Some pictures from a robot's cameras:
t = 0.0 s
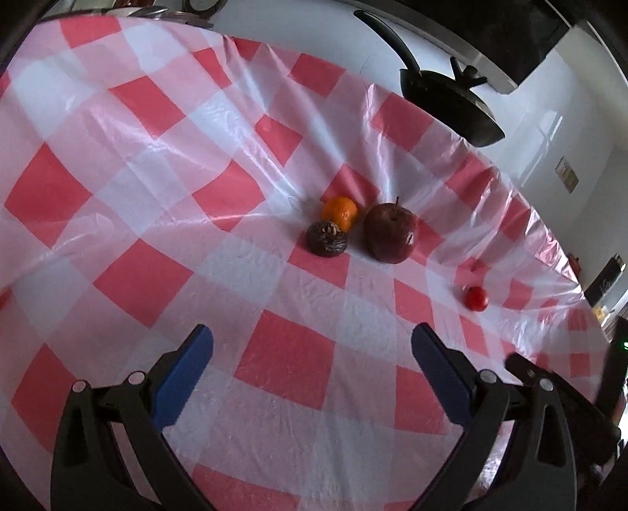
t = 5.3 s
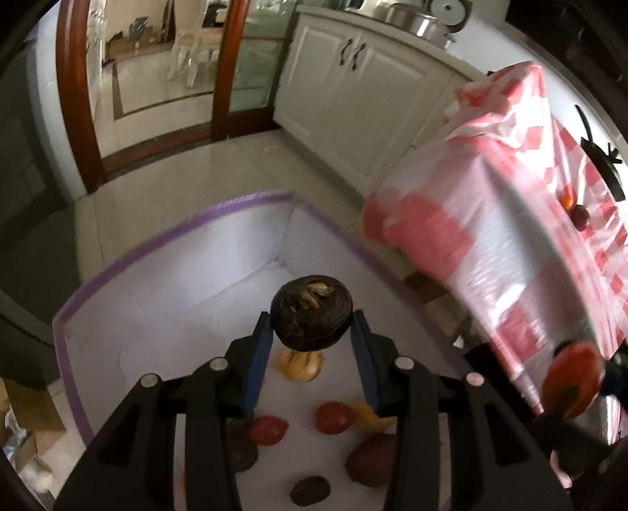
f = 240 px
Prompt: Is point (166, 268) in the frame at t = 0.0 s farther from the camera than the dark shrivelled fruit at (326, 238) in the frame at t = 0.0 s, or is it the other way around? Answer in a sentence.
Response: Measured from the camera, the farther of point (166, 268) in the frame at t = 0.0 s and the dark shrivelled fruit at (326, 238) in the frame at t = 0.0 s is the dark shrivelled fruit at (326, 238) in the frame at t = 0.0 s.

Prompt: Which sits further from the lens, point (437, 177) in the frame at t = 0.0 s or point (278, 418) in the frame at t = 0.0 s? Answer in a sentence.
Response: Comparing point (437, 177) in the frame at t = 0.0 s and point (278, 418) in the frame at t = 0.0 s, the more distant object is point (437, 177) in the frame at t = 0.0 s.

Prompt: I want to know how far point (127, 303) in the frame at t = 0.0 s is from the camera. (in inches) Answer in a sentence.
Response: Point (127, 303) in the frame at t = 0.0 s is at a depth of 4.7 in.

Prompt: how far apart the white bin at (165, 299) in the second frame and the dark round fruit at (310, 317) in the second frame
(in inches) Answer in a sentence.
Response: The direct distance between the white bin at (165, 299) in the second frame and the dark round fruit at (310, 317) in the second frame works out to 6.4 in.

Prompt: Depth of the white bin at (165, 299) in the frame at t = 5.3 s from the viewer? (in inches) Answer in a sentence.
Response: The range from the camera to the white bin at (165, 299) in the frame at t = 5.3 s is 7.7 in.

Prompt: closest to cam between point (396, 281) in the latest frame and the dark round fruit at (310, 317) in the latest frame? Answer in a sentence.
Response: Of point (396, 281) in the latest frame and the dark round fruit at (310, 317) in the latest frame, the one in front from the camera's view is the dark round fruit at (310, 317) in the latest frame.

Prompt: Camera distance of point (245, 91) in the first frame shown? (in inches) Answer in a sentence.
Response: Point (245, 91) in the first frame shown lies at roughly 8.8 in from the camera.

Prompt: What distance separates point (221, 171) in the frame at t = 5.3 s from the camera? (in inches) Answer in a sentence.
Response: The distance from the camera to point (221, 171) in the frame at t = 5.3 s is 40.3 in.

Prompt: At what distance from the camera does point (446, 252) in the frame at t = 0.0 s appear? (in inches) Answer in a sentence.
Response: Point (446, 252) in the frame at t = 0.0 s appears at a camera distance of 12.0 in.

